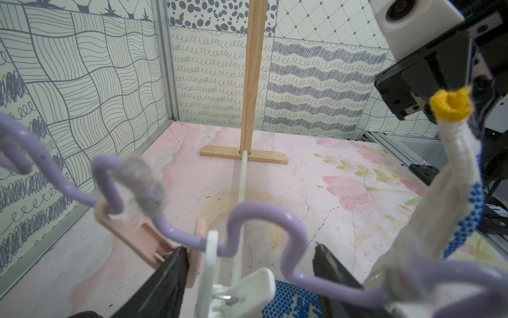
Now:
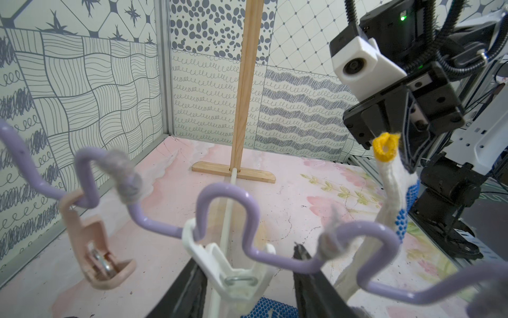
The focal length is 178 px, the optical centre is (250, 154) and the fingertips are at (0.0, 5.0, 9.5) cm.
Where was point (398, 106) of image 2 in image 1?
[455, 58]
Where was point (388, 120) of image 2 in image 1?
[442, 76]
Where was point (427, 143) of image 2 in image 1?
[491, 103]
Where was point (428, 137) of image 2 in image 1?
[492, 96]
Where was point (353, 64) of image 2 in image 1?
[400, 5]
